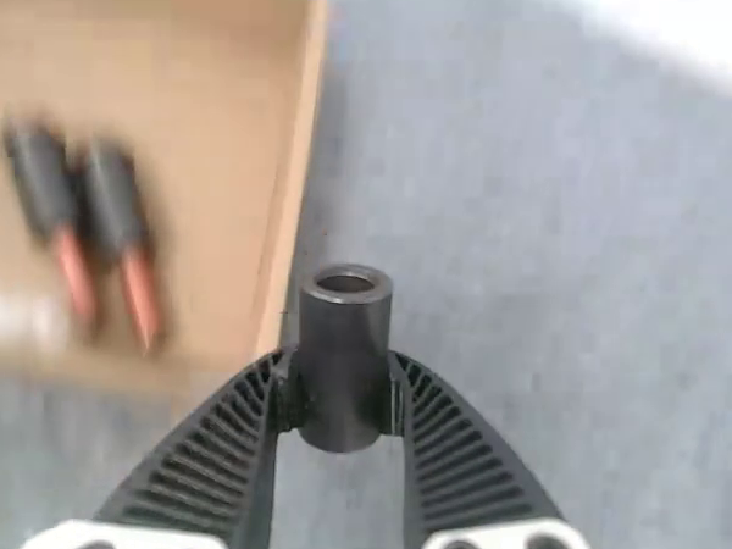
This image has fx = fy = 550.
### What's the depth of point 115,77 in this frame? A rough figure will do.
24 centimetres

### Check whether the distance from the camera to point 658,433 exceeds 38 centimetres.
no

### Find the depth of point 383,322. A rough figure will do.
11 centimetres

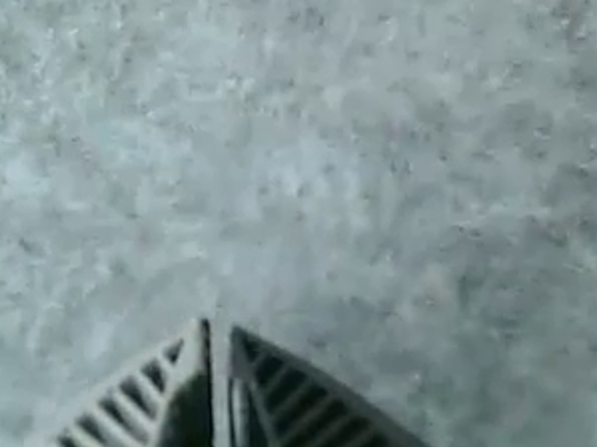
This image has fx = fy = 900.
### What's the depth of point 338,396 in this frame? A rough figure will do.
11 centimetres

### Check whether the distance from the camera to point 172,14 exceeds 10 centimetres.
yes

### Find the depth of point 194,170. A rough figure will do.
17 centimetres

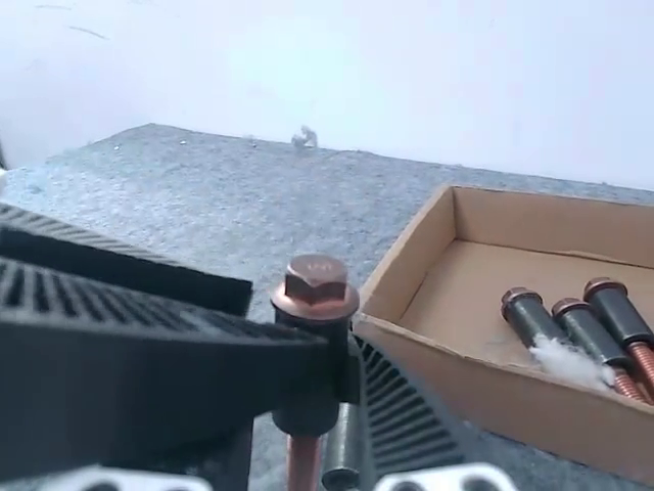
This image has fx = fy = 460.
### What's the depth of point 264,106 in this frame? A rough figure will do.
55 centimetres

### Check whether the distance from the camera to point 584,183 exceeds 60 centimetres.
no

### Find the depth of point 146,81. A rough figure will do.
65 centimetres

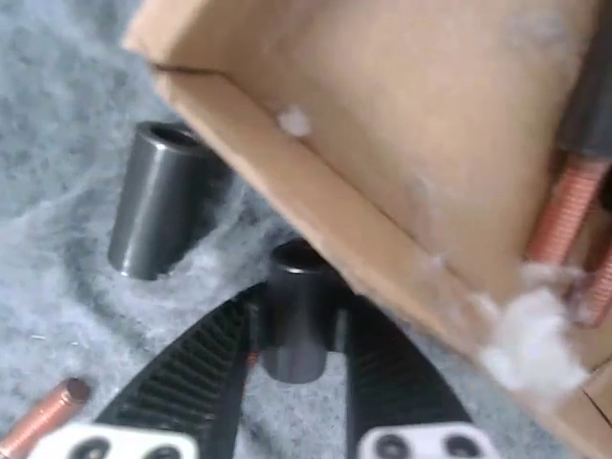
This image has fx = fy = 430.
### What's the depth of point 9,32 in this frame? A rough figure will do.
10 centimetres

### Check whether the distance from the camera to point 230,389 exceeds 4.5 centimetres.
yes

### Find the depth of point 117,28. A rough figure will do.
11 centimetres

